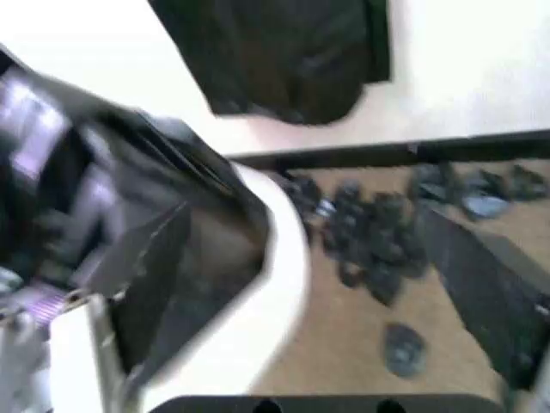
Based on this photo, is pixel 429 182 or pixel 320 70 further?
pixel 429 182

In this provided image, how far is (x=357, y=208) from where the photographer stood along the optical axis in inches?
21.91

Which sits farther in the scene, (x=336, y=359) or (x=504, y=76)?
(x=336, y=359)

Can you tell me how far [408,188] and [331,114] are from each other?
0.761 feet

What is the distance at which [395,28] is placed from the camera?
13.81 inches

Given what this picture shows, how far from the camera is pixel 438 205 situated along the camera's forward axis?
1.565 feet

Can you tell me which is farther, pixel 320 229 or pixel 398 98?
pixel 320 229

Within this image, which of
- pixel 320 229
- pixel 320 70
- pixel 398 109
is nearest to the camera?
pixel 320 70

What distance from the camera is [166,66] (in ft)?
1.681

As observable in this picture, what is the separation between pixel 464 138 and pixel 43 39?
790 mm

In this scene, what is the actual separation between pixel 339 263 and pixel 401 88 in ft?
0.846

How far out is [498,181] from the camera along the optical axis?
0.454 metres

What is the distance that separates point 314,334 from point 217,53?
0.394 metres

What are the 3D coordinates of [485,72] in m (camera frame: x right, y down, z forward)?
(0.280, -0.132, 0.356)

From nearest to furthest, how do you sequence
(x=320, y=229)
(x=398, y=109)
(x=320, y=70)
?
(x=320, y=70) → (x=398, y=109) → (x=320, y=229)

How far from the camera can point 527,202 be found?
1.415 ft

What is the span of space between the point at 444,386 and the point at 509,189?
260mm

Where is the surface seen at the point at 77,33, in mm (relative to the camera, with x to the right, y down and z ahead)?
(-357, -241, 509)

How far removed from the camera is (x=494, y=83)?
0.365 meters

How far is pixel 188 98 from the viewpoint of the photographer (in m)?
0.562

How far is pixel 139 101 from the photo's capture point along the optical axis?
613 millimetres

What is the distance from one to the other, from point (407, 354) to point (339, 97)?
31.7 centimetres

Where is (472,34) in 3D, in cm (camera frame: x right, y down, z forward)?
(24.1, -15.5, 32.8)
